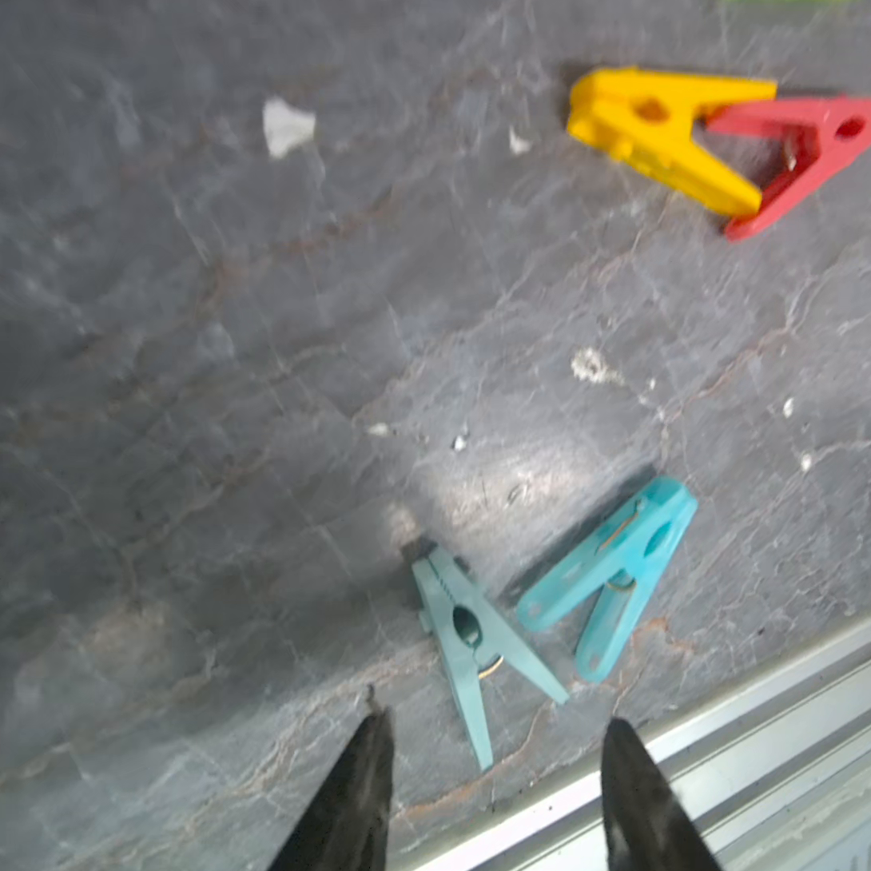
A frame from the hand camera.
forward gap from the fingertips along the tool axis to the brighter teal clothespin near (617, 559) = 4.8 centimeters
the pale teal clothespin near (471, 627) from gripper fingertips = 3.5 centimeters
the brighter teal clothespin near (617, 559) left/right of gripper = right
